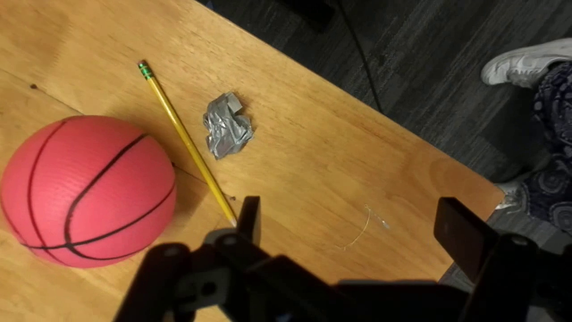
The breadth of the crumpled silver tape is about 0.037 m.
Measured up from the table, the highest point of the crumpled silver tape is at 0.025 m.
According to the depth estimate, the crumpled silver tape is 0.292 m from the camera.
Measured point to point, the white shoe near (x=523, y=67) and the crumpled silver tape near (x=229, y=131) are 1.058 m apart.
